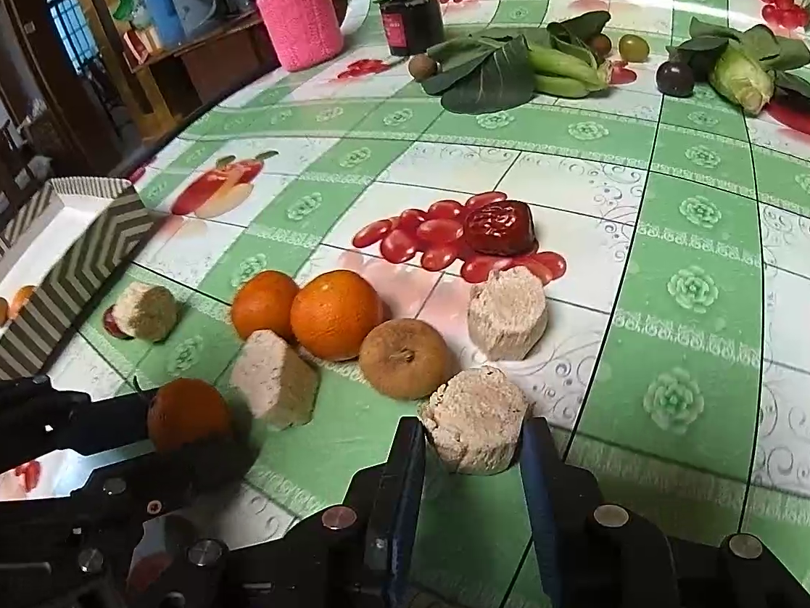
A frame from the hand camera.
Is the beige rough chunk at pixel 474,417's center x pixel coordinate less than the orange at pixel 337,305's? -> no
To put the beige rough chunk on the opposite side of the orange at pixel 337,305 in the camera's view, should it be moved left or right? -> left
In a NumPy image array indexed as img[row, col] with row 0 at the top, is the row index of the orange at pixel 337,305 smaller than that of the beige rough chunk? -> yes
